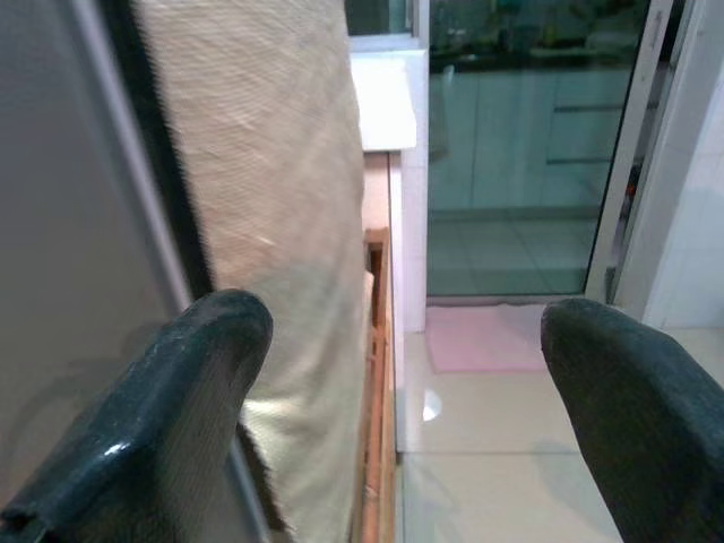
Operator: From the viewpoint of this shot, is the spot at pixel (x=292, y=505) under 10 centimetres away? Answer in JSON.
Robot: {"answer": false}
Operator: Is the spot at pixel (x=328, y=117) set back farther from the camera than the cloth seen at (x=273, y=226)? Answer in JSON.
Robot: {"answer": true}
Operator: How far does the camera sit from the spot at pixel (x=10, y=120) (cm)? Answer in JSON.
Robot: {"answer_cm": 11.1}
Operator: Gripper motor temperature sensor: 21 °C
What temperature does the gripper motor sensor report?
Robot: 21 °C
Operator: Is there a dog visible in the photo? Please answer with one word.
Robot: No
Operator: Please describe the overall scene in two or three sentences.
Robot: The photo shows an indoor area with a pale tiled floor and a glass door, through which light-coloured cabinets can be seen. A beige textured covering and a grey panel occupy the left side, and a pink mat lies on the floor ahead. Two dark gripper fingers extend into view from the lower left and lower right.
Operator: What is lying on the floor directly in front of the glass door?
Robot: A pink mat
